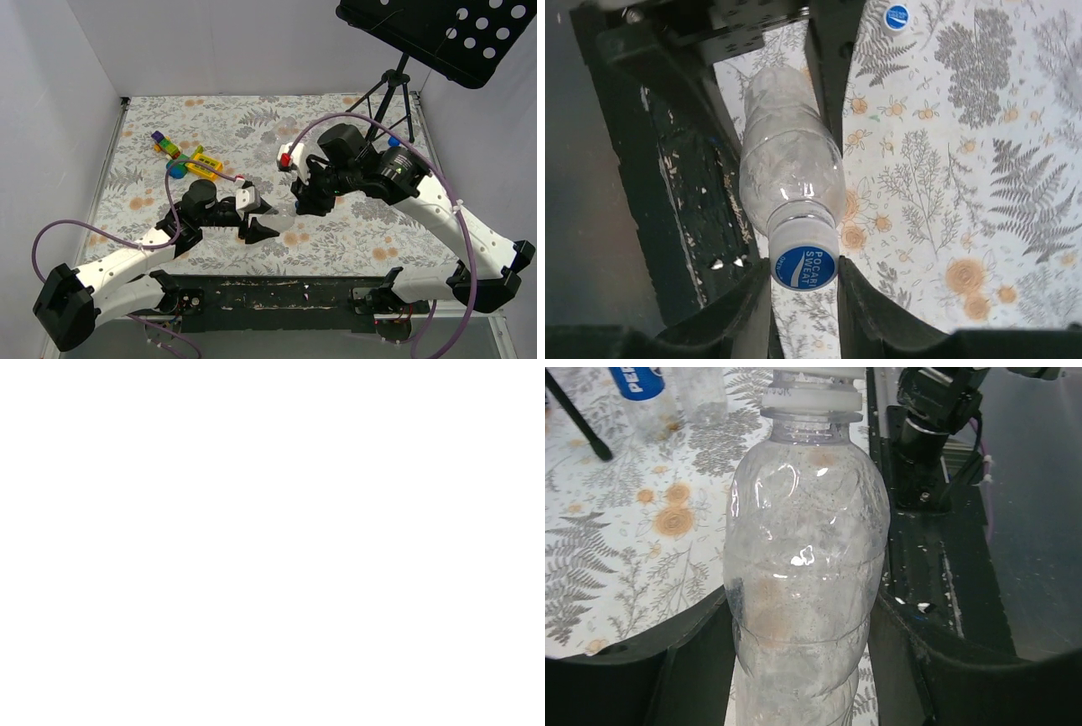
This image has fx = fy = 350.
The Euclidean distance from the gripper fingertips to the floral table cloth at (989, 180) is 34.0 centimetres.
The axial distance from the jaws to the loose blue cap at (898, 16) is 33.4 centimetres.
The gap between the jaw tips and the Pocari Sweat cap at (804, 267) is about 0.5 centimetres.
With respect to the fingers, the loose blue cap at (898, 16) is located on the right.
